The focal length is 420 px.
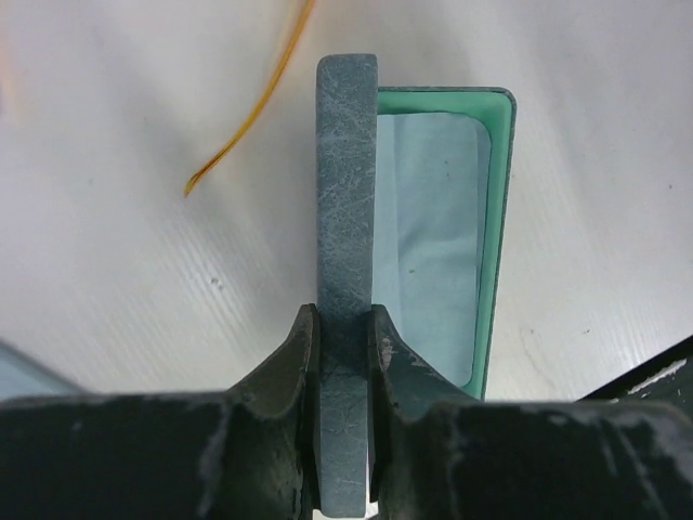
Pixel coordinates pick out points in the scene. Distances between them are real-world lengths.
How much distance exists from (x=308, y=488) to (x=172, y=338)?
0.196 meters

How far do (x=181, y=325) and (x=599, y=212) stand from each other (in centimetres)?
26.1

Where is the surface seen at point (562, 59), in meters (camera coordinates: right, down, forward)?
(0.121, -0.115, 0.241)

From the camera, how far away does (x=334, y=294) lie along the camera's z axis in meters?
0.129

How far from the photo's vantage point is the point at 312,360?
96mm

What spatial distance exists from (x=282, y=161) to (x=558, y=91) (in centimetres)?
16.5

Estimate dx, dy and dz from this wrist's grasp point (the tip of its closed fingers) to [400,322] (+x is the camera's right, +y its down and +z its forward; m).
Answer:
(0.025, 0.012, 0.058)

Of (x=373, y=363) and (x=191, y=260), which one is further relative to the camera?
(x=191, y=260)

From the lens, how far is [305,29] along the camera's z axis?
21.8 centimetres

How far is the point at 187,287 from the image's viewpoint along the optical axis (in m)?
0.235

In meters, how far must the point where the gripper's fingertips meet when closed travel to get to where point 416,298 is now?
0.065

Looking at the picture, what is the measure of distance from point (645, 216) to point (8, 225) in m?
0.370

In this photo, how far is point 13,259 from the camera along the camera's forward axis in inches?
8.61

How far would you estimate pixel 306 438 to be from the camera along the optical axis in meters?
0.066

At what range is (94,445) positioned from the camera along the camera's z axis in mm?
31

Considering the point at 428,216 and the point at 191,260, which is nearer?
the point at 428,216

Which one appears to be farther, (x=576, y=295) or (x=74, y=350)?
(x=576, y=295)

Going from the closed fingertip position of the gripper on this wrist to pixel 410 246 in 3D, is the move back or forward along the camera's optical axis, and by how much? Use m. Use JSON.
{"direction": "forward", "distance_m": 0.050}

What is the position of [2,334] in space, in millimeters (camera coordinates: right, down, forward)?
(-189, 40, 225)

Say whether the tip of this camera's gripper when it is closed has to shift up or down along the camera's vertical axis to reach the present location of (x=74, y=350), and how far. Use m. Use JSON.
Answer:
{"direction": "down", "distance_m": 0.031}

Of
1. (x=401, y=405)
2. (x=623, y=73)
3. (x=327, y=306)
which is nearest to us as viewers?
(x=401, y=405)

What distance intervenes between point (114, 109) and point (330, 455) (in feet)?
0.640

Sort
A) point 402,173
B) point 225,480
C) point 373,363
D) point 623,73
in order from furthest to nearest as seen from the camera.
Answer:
point 623,73, point 402,173, point 373,363, point 225,480

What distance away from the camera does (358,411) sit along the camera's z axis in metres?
0.140

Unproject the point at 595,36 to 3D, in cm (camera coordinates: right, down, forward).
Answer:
(14.0, -12.9, 24.1)

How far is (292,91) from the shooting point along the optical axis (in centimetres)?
22.3

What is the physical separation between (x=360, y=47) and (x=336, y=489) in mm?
208
